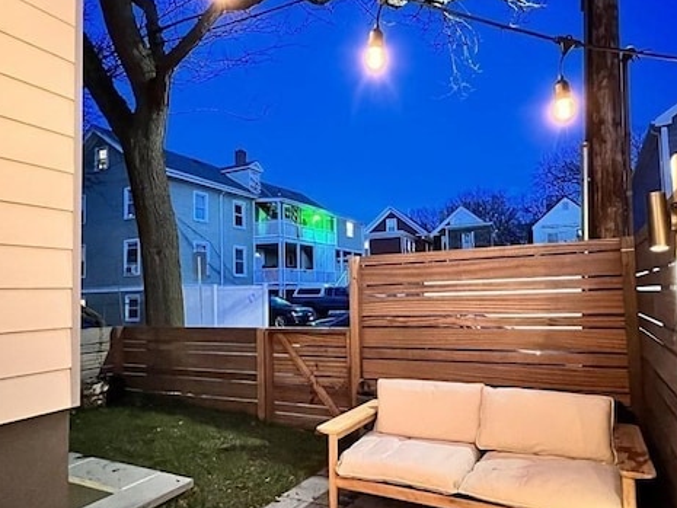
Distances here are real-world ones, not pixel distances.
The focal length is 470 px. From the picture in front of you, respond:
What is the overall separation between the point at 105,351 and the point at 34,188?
15.5ft

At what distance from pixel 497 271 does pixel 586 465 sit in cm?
143

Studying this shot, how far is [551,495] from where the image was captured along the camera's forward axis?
7.29 ft

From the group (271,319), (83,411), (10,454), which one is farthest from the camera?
(271,319)

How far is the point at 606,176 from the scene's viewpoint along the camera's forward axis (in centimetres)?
348

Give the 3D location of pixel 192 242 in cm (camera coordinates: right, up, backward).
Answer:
(-456, 34, -1503)

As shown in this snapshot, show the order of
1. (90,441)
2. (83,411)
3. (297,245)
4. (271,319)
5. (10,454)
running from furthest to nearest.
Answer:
1. (297,245)
2. (271,319)
3. (83,411)
4. (90,441)
5. (10,454)

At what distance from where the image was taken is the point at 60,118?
2.13 meters

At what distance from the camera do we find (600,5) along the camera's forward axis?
11.6ft

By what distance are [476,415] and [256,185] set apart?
16.0 metres

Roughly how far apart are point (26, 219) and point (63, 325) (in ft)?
1.56

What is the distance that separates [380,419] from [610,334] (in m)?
1.69

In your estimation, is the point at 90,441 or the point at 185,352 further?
the point at 185,352

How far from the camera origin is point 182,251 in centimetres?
1475

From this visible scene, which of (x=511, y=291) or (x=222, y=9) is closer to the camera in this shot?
(x=511, y=291)

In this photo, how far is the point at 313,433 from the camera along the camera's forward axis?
446cm

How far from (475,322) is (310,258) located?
56.8 ft

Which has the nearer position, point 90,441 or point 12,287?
point 12,287

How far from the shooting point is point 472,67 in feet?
16.7

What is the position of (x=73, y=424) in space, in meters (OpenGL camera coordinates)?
(-2.77, -1.80, -5.01)

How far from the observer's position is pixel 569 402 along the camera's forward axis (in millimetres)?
2758

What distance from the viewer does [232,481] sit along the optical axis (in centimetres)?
342

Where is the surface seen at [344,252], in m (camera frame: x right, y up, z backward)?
(0.35, 0.04, -23.76)
